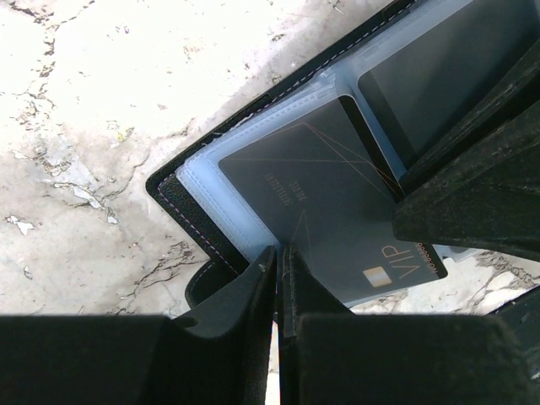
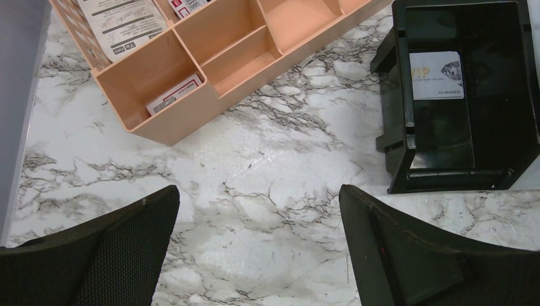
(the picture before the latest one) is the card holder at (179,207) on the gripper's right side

no

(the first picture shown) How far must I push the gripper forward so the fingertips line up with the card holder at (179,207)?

Along where the gripper points, the separation between its tips and the card holder at (179,207) is 0.3 in.

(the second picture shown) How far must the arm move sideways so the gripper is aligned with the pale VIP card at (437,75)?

Centering the tool tip on the pale VIP card at (437,75) calls for a sideways translation of 7.9 in to the right.

